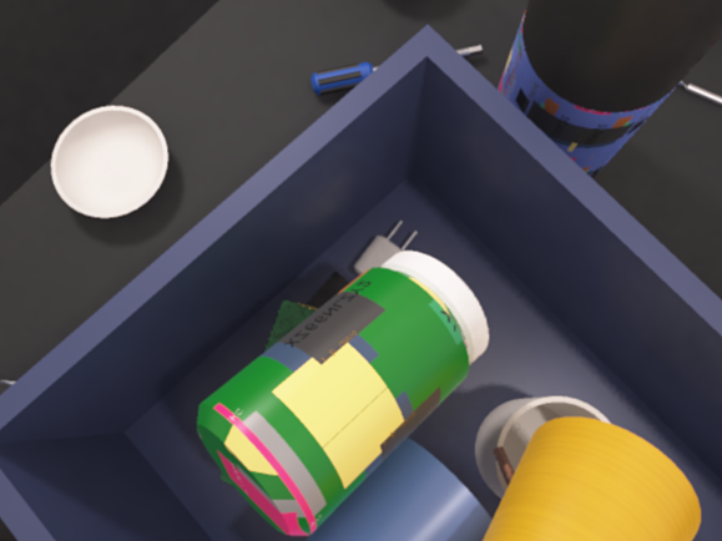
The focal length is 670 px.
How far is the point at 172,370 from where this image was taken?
0.434 m

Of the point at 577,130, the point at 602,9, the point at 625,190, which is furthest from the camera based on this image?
the point at 625,190

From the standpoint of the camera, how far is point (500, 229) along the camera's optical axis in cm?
43.2

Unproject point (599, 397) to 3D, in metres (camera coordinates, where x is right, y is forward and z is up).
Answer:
(0.163, 0.457, -0.086)

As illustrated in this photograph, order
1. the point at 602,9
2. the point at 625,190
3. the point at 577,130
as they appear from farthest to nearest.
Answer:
the point at 625,190 > the point at 577,130 > the point at 602,9

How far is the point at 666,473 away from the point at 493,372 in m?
0.185

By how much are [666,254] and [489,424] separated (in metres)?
0.169

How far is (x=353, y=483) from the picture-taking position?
27.1cm

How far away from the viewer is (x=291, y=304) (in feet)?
1.237

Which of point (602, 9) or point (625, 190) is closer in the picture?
point (602, 9)

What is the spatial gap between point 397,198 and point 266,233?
6.11 inches

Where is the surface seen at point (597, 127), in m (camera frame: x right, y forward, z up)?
(0.126, 0.356, 0.076)

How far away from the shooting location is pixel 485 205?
420 millimetres

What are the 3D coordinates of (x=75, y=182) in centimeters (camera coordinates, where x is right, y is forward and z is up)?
(-21.1, 49.4, 6.5)

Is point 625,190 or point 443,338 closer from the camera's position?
point 443,338

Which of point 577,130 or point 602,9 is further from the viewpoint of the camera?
point 577,130

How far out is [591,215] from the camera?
31.4 centimetres

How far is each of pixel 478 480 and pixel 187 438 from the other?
20.0cm

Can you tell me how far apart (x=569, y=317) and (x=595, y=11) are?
0.748 feet

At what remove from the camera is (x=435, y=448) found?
0.454 meters

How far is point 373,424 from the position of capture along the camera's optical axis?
26.8 centimetres

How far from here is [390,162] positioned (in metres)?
0.431

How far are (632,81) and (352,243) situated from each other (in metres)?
0.232
